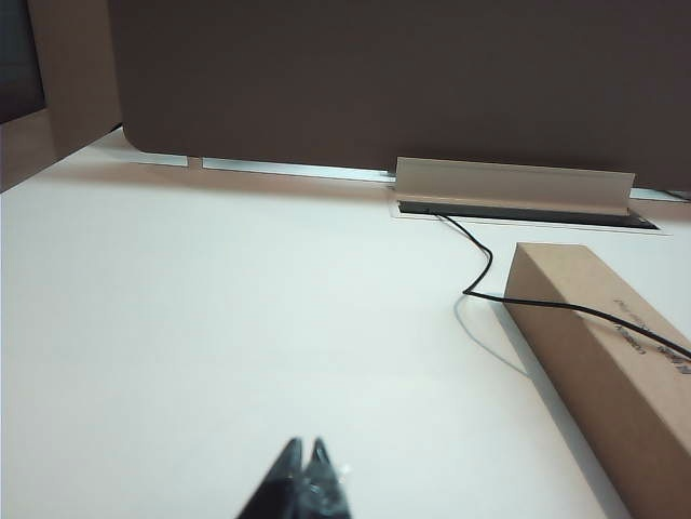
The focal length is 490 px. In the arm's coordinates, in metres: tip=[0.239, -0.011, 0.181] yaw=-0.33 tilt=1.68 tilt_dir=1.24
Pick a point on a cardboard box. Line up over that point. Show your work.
Cardboard box: pixel (622, 384)
Going straight down, the gripper lands: below the image
Gap right in the image: about 0.174 m
Gap up in the image: about 0.170 m
Image right, in the arm's axes = (cos(yaw), sin(yaw)) = (cos(-0.33), sin(-0.33)) = (0.946, -0.324)
Image up, in the arm's axes = (-sin(yaw), cos(yaw)) = (0.324, 0.946)
Move = gap right * image right + gap up * image up = 0.174 * (0.946, -0.324) + 0.170 * (0.324, 0.946) = (0.220, 0.104) m
Goal = tip + move = (0.239, -0.011) + (0.220, 0.104) = (0.459, 0.093) m
Distance to move = sqrt(0.220^2 + 0.104^2) = 0.243 m
Lined up before moving (within 0.02 m)? 0.243 >= 0.02, so no
